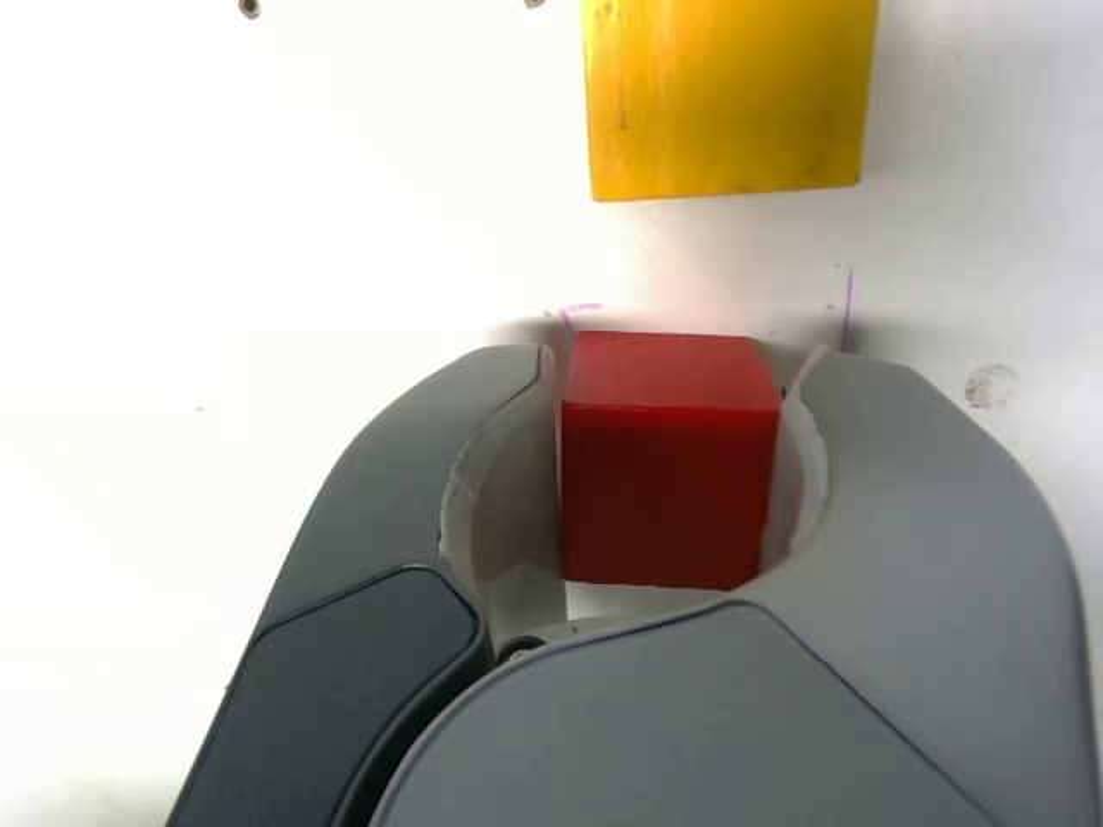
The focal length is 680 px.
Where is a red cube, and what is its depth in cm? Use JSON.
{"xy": [667, 457], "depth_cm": 11.8}
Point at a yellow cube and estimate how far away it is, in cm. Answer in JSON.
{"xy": [724, 95], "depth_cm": 9.6}
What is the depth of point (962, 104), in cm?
12.7
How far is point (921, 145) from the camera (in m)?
0.131
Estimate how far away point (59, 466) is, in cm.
19.0
